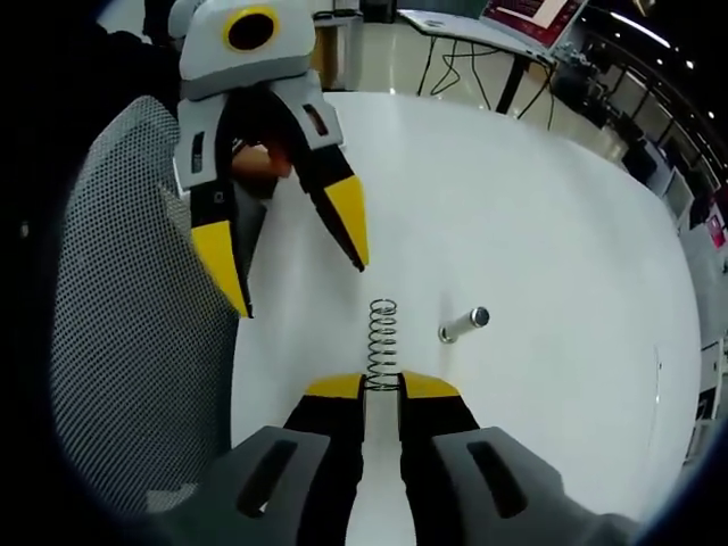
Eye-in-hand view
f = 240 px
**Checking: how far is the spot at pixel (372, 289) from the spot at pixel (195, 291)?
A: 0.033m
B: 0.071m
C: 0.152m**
C

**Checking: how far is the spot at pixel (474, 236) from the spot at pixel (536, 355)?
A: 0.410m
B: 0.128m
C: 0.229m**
B

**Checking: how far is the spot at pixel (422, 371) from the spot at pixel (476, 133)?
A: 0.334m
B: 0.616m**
A

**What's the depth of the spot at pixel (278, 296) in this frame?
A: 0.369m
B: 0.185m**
B

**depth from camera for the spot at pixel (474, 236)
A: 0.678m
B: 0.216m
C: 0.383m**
B

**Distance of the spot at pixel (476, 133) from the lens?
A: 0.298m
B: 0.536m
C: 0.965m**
A

